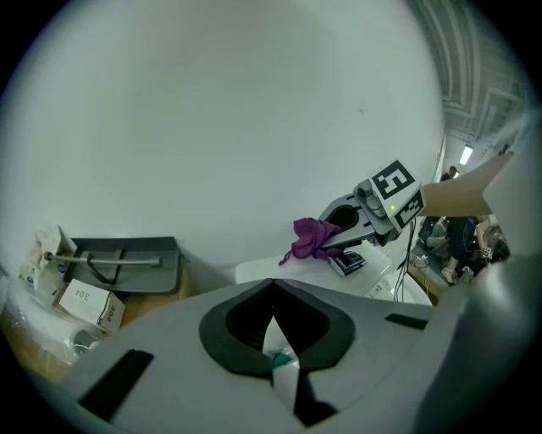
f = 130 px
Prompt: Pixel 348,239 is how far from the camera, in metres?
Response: I'd estimate 0.188 metres.

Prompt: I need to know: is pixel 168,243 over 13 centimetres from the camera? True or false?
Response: true

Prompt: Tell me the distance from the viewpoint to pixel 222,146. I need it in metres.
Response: Depth: 0.184 metres.

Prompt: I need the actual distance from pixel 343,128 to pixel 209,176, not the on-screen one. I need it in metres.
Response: Approximately 0.312 metres.

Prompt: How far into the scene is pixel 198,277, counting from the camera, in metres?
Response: 0.299 metres or so.

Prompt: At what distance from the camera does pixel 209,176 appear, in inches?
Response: 7.9 inches from the camera.

